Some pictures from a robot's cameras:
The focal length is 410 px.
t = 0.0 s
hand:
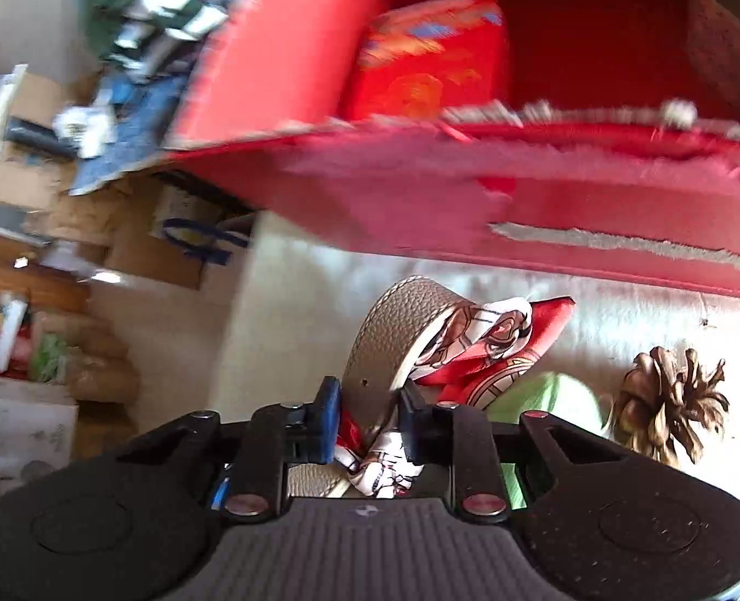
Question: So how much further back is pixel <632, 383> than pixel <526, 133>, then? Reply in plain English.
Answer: 5.4 cm behind.

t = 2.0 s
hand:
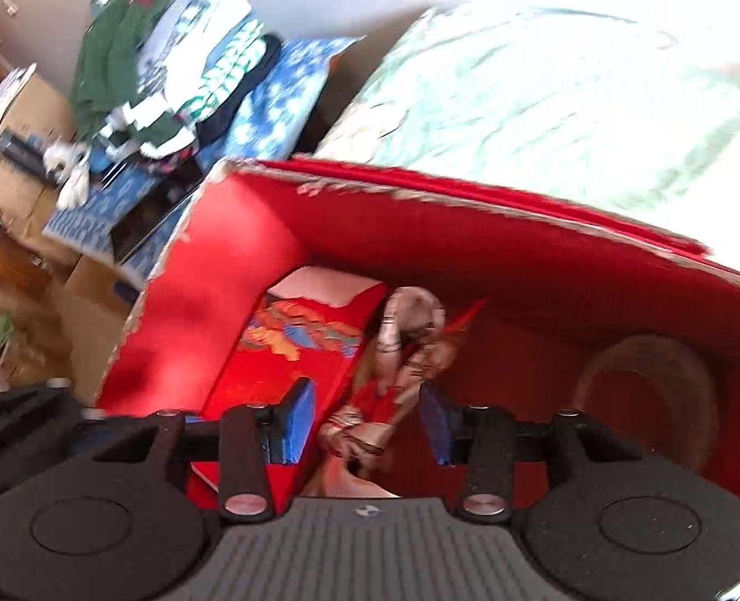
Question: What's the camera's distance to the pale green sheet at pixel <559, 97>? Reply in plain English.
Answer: Looks like 30.8 cm.

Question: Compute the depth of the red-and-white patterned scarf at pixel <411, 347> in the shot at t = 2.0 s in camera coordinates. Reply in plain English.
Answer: About 22.0 cm from the camera.

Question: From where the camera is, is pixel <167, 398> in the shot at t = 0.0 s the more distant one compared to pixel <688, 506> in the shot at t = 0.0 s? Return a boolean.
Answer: True

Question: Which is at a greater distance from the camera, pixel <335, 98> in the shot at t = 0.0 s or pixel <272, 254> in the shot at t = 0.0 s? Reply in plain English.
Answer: Pixel <272, 254> in the shot at t = 0.0 s is deeper.

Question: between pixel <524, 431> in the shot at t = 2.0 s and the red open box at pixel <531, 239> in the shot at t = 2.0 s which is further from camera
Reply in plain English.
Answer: The red open box at pixel <531, 239> in the shot at t = 2.0 s, it's more distant.

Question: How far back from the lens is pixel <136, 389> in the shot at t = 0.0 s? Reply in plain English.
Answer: About 167.7 cm from the camera.

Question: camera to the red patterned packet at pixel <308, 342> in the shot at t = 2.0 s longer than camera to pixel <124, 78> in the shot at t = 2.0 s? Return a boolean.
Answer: False

